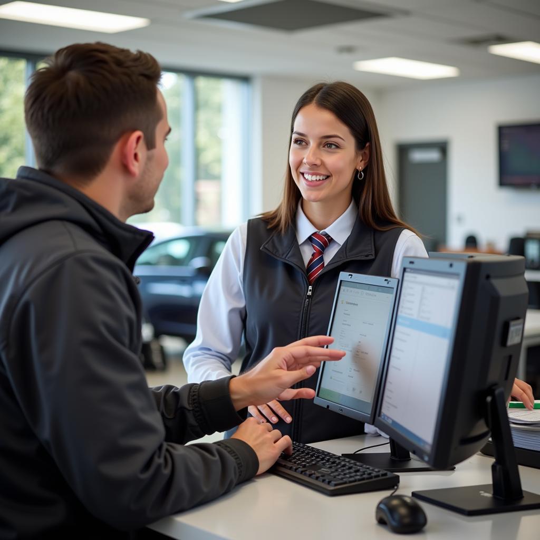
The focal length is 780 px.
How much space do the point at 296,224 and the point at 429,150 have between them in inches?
347

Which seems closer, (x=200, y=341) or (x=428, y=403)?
(x=428, y=403)

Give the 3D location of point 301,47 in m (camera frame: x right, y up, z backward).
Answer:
(0.31, 2.17, -7.57)

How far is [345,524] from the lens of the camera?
1.36 meters

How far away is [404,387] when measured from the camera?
1.48 m

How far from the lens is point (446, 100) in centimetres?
1032

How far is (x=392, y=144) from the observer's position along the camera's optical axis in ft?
36.6

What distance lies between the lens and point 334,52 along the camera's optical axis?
785 centimetres

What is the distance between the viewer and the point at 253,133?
9.86 metres

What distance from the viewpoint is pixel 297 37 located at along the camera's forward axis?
7047 millimetres

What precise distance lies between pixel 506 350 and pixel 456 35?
6.04 metres

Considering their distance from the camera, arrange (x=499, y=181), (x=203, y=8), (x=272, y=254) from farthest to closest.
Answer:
(x=499, y=181) > (x=203, y=8) > (x=272, y=254)

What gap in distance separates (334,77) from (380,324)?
841cm

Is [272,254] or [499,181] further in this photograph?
[499,181]

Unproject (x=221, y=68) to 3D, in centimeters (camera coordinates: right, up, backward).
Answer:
(-57, 237, -914)

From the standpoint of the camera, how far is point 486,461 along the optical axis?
1.78 metres

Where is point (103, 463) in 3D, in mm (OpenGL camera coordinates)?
(-260, -303, -1216)

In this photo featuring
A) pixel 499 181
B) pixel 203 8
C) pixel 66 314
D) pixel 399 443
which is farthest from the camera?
pixel 499 181

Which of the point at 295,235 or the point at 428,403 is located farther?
the point at 295,235

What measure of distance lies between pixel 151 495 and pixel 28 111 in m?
0.69

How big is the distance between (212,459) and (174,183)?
8053 millimetres

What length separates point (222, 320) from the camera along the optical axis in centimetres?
221

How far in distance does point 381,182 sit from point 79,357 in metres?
1.31
